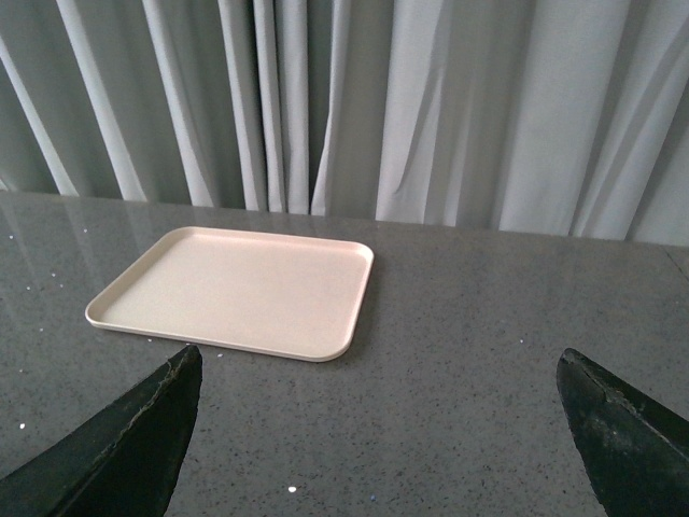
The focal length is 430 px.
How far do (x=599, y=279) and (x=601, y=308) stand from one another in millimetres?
67

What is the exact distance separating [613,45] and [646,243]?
29.6 cm

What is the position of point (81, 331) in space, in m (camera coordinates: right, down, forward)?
(-0.288, 0.074, 0.465)

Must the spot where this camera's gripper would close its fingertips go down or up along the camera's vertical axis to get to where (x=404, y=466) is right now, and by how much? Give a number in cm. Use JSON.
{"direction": "down", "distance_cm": 13.5}

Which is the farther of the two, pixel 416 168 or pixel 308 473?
pixel 416 168

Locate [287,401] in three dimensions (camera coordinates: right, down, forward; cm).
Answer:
(-5.1, 12.4, 38.4)

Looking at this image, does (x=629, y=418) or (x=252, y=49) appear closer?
(x=629, y=418)

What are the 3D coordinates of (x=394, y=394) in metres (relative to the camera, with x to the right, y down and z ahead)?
(0.045, 0.119, 0.390)

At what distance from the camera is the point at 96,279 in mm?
549

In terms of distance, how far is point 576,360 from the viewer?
3.68 inches

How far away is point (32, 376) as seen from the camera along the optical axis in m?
0.410

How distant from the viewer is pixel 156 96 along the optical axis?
2.178 feet

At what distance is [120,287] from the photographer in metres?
0.523

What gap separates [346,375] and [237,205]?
43.7 centimetres

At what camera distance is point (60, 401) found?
15.16 inches

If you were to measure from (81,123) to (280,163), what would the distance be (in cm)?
36.5

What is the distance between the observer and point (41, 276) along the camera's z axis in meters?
0.554

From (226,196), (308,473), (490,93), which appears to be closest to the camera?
(308,473)

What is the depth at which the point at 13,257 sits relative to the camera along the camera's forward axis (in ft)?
1.944

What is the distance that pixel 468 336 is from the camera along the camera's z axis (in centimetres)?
45.5

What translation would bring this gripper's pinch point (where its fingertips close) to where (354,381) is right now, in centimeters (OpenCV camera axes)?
(0.1, 8.8, 30.2)

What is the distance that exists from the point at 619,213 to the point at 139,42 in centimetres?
72.7

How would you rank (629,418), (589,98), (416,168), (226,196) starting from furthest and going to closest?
(226,196) → (416,168) → (589,98) → (629,418)

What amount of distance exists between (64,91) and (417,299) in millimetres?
659

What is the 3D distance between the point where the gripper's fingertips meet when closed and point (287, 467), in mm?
272

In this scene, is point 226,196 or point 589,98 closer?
point 589,98

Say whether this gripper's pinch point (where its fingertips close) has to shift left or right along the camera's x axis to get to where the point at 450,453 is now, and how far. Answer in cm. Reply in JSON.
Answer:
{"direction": "right", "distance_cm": 7.6}
